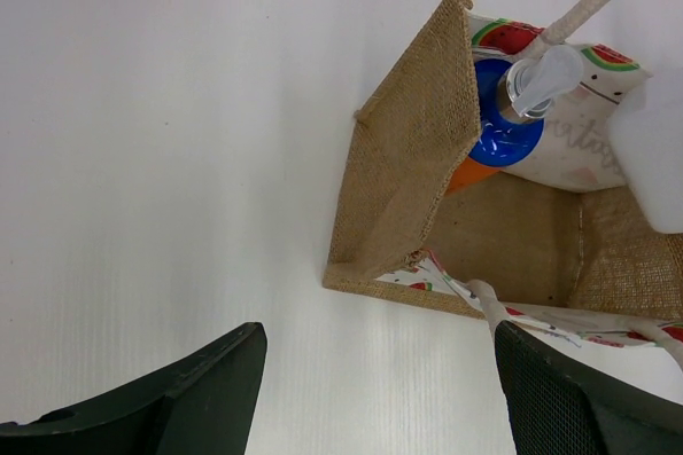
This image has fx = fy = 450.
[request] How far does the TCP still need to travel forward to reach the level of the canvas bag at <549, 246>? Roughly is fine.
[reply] The canvas bag at <549, 246>: 0.19 m.
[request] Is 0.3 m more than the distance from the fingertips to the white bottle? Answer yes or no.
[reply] yes
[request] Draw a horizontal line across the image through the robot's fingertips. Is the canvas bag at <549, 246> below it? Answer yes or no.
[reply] No.
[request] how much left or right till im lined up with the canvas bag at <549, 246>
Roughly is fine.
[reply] 0.15 m to the right, approximately.
